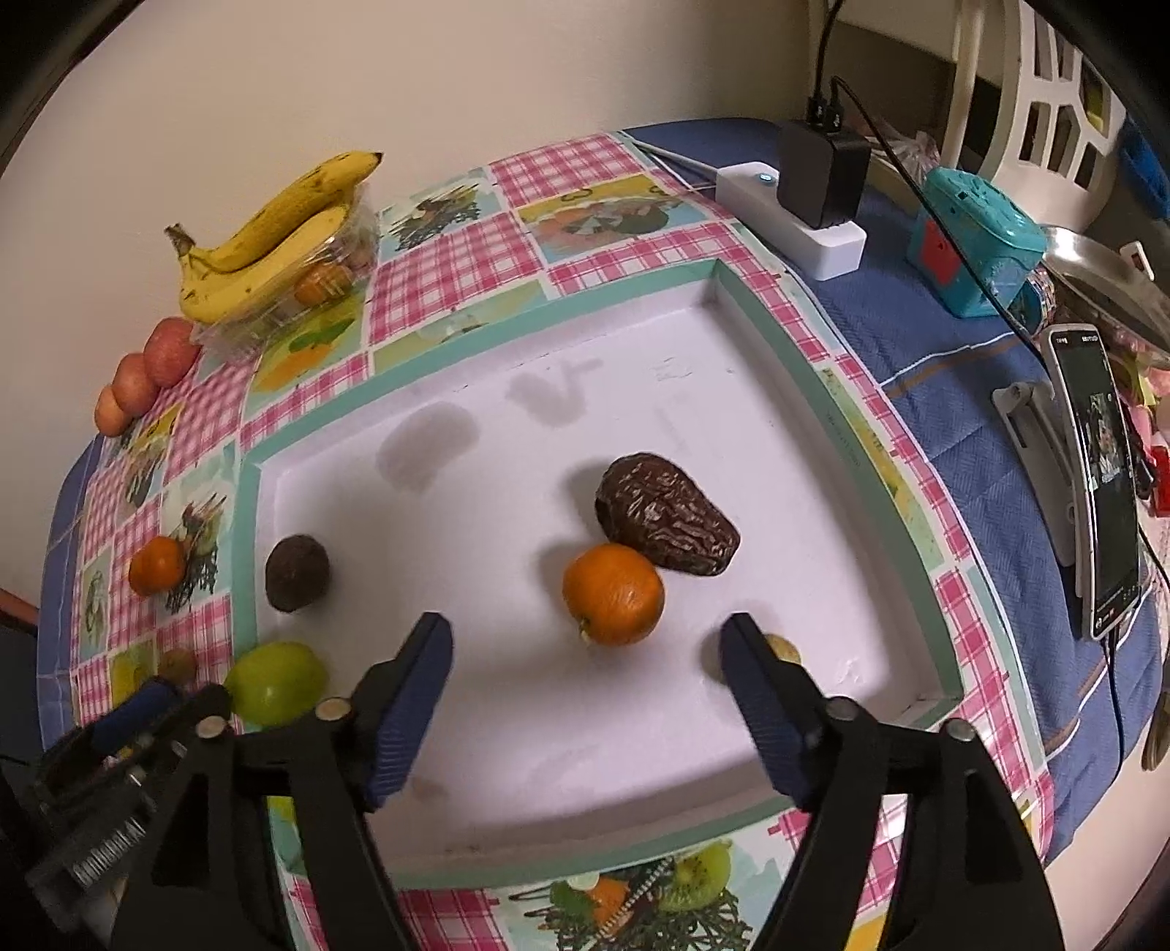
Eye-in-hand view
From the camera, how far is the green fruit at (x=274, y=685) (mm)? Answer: 146 mm
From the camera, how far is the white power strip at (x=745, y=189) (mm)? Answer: 235 mm
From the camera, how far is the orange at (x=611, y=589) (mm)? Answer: 140 mm
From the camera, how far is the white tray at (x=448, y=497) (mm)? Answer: 202 mm
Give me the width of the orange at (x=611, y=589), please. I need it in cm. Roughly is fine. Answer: 3 cm
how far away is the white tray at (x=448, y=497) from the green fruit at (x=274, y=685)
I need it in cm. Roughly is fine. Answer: 12 cm
